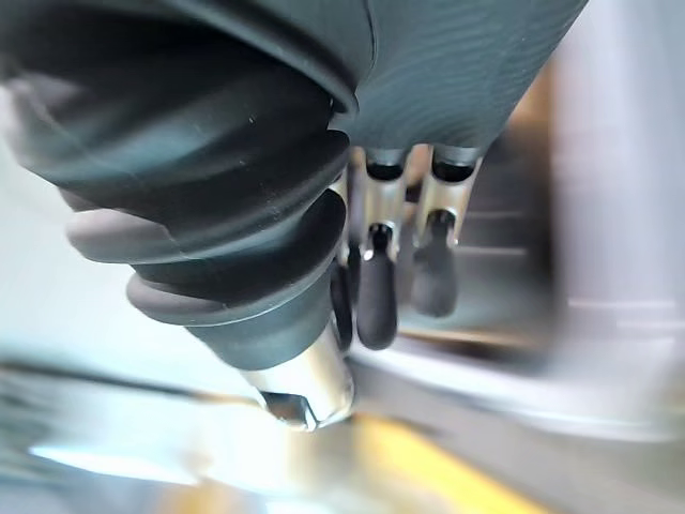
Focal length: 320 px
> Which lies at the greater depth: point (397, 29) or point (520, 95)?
Point (520, 95)
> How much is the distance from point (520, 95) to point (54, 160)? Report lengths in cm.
9.2 centimeters
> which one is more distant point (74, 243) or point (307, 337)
Point (307, 337)
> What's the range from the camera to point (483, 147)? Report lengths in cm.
10.0 centimeters
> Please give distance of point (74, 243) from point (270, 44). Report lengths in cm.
4.3 centimeters
